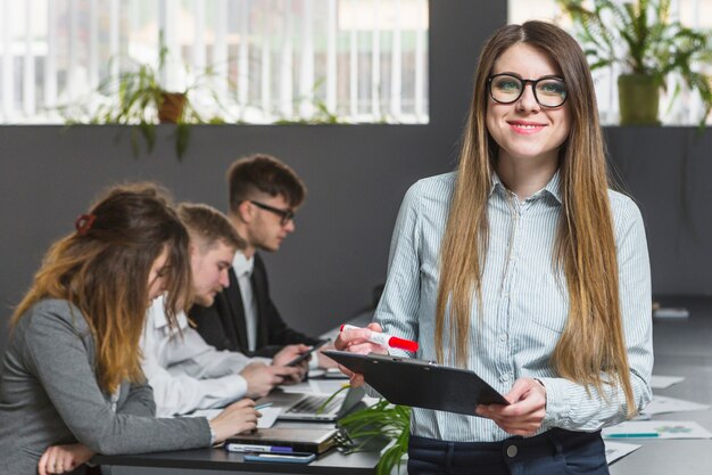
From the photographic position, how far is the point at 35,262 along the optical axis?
20.0 ft

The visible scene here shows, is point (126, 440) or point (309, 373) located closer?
point (126, 440)

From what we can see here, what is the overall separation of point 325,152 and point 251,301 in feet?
4.42

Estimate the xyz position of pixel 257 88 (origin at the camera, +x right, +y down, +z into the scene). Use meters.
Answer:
(-0.54, -0.82, 6.19)

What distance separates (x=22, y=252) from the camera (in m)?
6.12

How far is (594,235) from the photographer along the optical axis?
5.89 feet

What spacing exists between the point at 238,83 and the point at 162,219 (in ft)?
11.7

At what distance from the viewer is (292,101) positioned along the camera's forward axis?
243 inches

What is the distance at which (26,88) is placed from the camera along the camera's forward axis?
630 centimetres

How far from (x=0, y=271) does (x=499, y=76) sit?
15.8 ft

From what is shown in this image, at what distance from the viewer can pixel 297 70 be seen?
6.17 metres

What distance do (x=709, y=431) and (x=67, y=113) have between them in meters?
4.40

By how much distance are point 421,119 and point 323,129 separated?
0.53 m

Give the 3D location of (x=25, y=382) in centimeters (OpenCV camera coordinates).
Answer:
(-76, 33, 260)

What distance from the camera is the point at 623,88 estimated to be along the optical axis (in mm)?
5820

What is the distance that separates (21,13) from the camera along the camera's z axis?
248 inches

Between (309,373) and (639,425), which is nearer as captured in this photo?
(639,425)

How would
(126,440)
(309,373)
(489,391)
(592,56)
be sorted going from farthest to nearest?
1. (592,56)
2. (309,373)
3. (126,440)
4. (489,391)

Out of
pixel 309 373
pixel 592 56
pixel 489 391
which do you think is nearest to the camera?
pixel 489 391

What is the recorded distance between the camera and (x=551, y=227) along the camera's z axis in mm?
1870

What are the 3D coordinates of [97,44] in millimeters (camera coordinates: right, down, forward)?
(-1442, -1071, 6289)

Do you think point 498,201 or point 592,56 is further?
point 592,56

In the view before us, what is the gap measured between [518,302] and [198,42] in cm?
470
